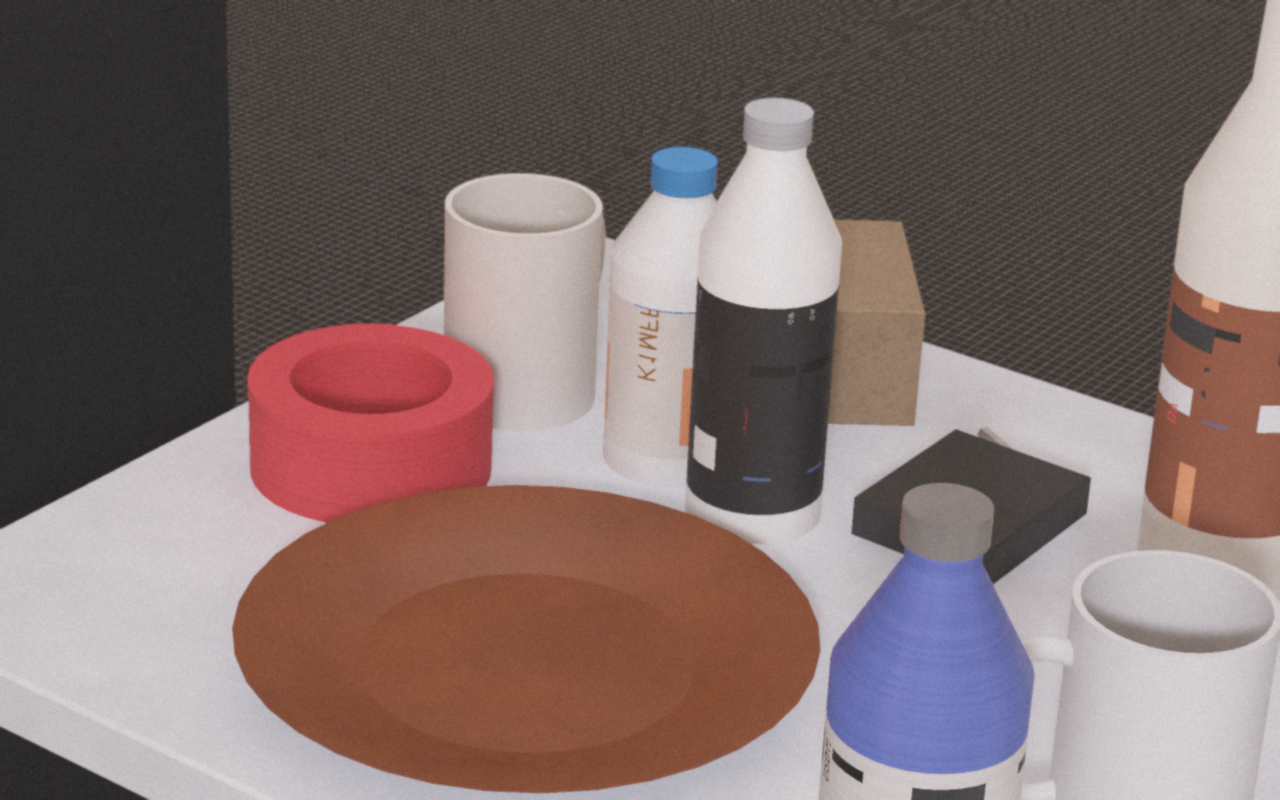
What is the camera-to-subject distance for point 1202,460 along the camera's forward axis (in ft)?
4.287

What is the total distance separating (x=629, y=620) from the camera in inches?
51.30

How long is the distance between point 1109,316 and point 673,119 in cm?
68.0

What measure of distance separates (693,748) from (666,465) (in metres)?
0.245

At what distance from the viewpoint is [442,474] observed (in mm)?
1377

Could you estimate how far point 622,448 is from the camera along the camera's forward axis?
1.422 metres

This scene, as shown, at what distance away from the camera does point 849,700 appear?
1001 mm

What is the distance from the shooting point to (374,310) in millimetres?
3083

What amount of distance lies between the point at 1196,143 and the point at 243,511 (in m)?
2.388

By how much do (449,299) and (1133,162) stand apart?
2.186m

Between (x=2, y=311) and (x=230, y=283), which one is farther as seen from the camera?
(x=230, y=283)

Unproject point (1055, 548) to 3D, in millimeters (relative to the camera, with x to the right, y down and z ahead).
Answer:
(191, 68, 1383)

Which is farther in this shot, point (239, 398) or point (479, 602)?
point (239, 398)

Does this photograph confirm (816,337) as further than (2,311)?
No

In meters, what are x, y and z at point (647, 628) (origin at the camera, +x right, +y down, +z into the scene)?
(0.003, 0.099, 1.298)

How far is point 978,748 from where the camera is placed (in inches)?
39.12

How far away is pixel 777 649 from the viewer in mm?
1265
